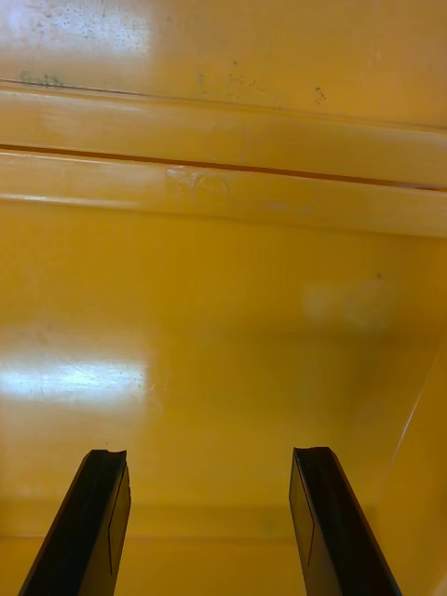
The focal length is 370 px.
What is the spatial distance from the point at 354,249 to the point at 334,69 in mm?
84

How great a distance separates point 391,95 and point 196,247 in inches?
4.41

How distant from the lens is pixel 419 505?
0.780 ft

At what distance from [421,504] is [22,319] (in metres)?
0.273

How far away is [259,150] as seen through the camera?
0.354ft

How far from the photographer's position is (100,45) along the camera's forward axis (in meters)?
0.149

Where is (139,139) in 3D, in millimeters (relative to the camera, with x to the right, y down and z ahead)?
(-22, -43, 105)

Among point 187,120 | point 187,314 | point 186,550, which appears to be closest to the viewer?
point 187,120

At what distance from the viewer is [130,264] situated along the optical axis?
188mm

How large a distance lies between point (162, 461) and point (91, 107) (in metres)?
0.223

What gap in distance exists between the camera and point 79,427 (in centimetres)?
23.2

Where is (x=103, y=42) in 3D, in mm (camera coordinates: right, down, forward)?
(-45, -101, 148)

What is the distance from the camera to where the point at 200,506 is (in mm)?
269

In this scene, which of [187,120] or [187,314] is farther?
[187,314]

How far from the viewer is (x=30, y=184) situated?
11.0 cm

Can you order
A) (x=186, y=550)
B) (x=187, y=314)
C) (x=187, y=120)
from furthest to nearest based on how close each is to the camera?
(x=186, y=550) → (x=187, y=314) → (x=187, y=120)

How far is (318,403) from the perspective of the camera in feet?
0.766

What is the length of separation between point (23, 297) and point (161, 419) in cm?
11.1

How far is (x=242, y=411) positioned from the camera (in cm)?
23.3

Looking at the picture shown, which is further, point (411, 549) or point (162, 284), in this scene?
point (411, 549)

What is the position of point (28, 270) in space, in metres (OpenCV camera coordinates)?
(-0.096, -0.009, 0.187)

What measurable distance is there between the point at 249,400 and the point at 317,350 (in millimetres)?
53

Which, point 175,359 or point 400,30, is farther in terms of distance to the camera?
point 175,359
